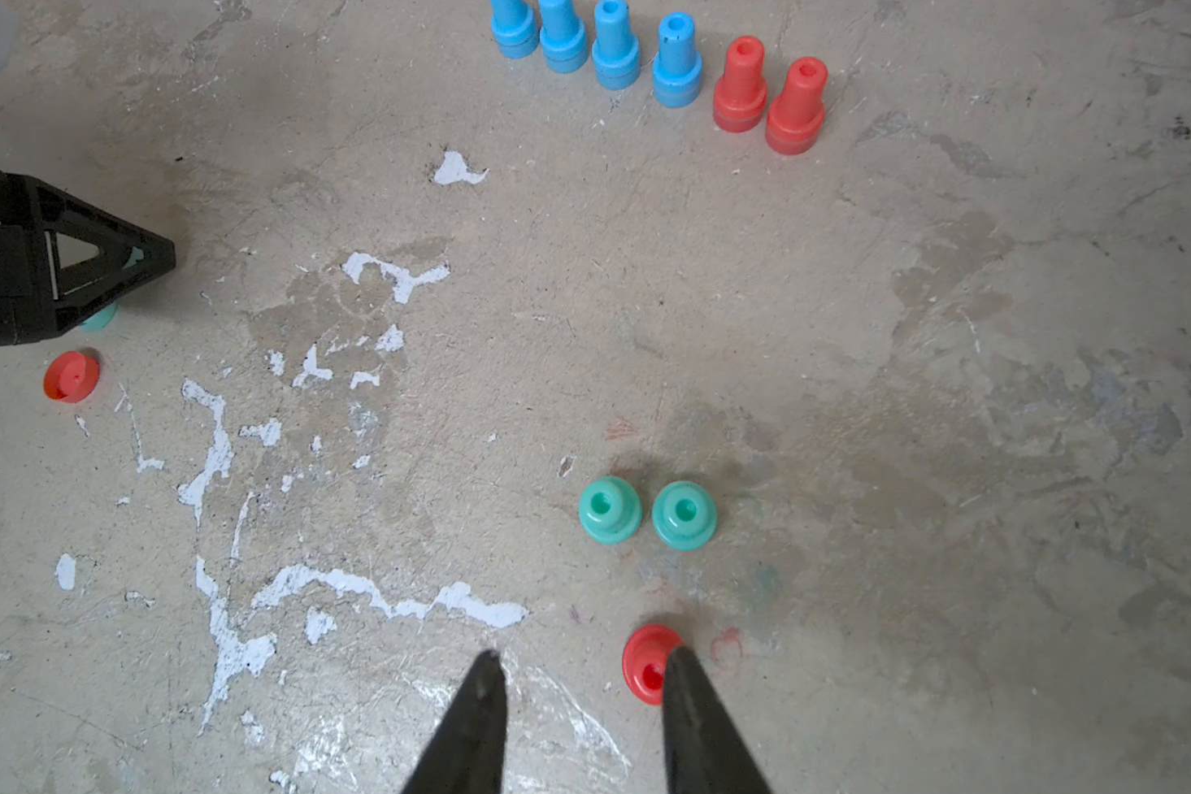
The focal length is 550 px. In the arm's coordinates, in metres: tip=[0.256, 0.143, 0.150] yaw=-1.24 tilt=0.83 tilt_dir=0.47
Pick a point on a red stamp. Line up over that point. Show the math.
Red stamp: at (641, 660)
Going straight down, the gripper lands at: (632, 630)
Offset right in the picture ≈ 0.004 m
Offset up in the picture ≈ -0.007 m
Picture right, in the arm's axes = (cos(yaw), sin(yaw)) = (cos(-1.24), sin(-1.24)) = (0.325, -0.946)
Picture up, in the arm's axes = (-sin(yaw), cos(yaw)) = (0.946, 0.325)
Move = offset right * picture right + offset up * picture up = 0.004 * (0.325, -0.946) + (-0.007) * (0.946, 0.325) = (-0.005, -0.006) m
New position = tip + move = (0.256, 0.143) + (-0.005, -0.006) = (0.251, 0.137) m
Length of the move = sqrt((-0.005)^2 + (-0.006)^2) = 0.008 m
Already lined up (within 0.02 m)? 0.008 < 0.02, so yes
